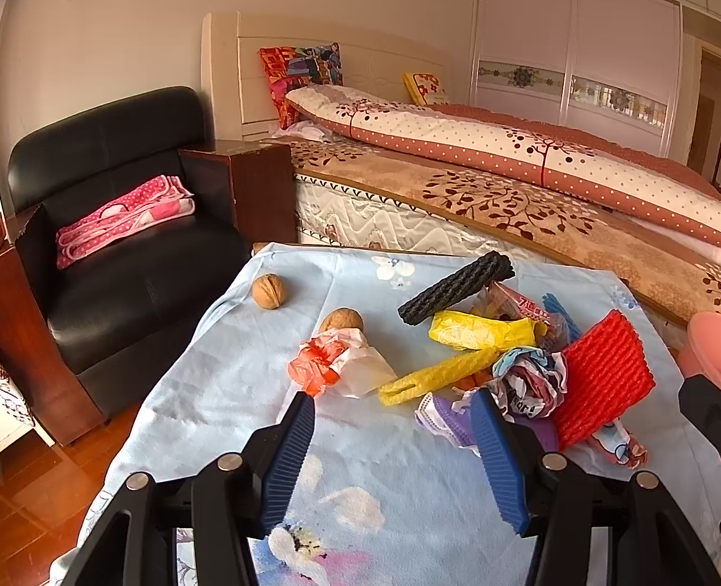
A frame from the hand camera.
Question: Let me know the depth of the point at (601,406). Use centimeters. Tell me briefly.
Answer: Roughly 16.1 centimeters.

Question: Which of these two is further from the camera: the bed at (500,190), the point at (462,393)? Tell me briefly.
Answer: I'd go with the bed at (500,190).

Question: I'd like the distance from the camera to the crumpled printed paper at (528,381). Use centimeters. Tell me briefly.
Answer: Roughly 18.4 centimeters from the viewpoint.

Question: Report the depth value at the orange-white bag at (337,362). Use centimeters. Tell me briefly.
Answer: It's roughly 21.6 centimeters from the lens.

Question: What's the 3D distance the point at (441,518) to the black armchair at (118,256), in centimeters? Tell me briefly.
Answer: It comes to 85.5 centimeters.

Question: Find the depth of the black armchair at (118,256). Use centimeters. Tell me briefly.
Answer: 67.1 centimeters.

